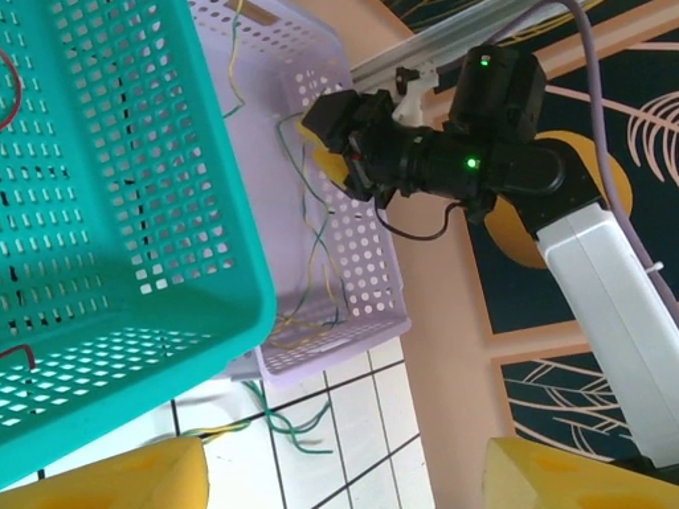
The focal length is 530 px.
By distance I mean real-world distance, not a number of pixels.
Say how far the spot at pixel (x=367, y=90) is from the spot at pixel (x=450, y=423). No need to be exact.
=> 0.51 m
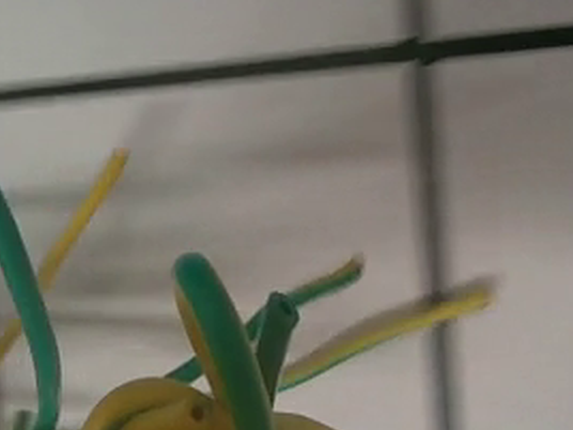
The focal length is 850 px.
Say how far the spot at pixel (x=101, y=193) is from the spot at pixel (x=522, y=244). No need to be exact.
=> 0.08 m
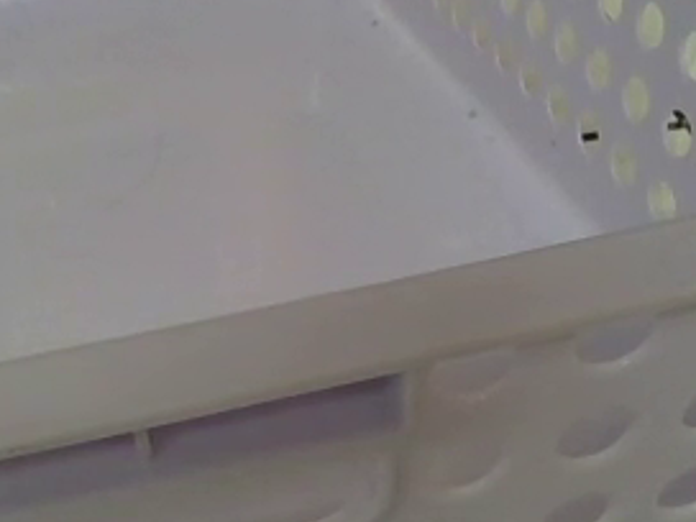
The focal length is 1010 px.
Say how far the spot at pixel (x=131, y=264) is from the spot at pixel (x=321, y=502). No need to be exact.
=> 0.16 m
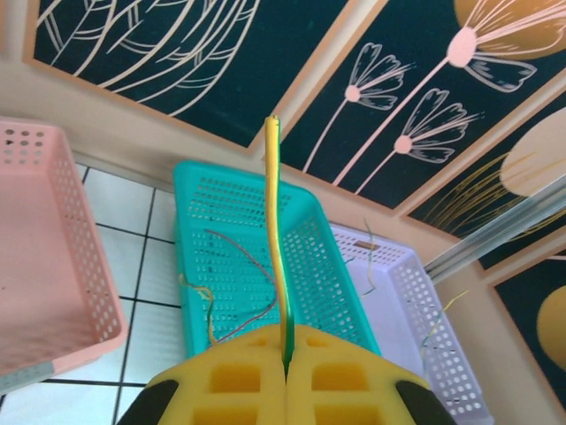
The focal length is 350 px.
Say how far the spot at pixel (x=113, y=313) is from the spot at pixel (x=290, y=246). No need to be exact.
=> 0.33 m
